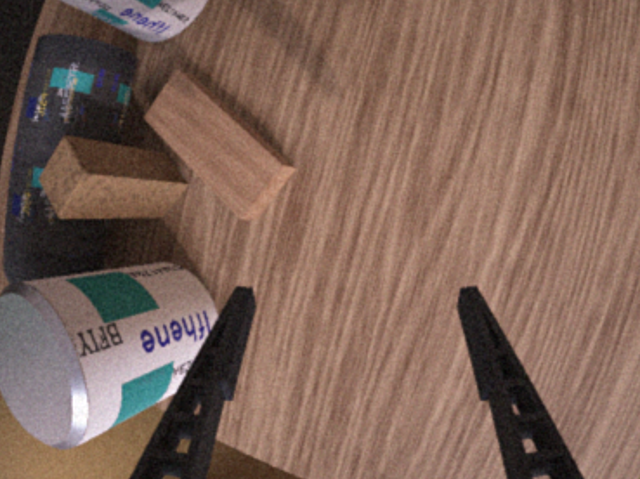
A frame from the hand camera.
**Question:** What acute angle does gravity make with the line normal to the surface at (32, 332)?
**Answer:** 0°

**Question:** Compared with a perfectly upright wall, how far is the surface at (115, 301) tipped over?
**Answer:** 0°

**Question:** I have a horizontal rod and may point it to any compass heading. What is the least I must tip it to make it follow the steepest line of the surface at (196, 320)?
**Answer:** 90°

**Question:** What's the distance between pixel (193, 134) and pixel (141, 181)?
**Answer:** 4 cm

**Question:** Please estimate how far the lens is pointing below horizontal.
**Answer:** 71°

